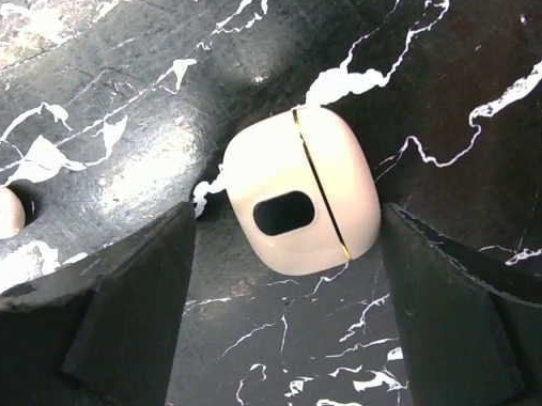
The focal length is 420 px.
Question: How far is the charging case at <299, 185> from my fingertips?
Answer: about 26 mm

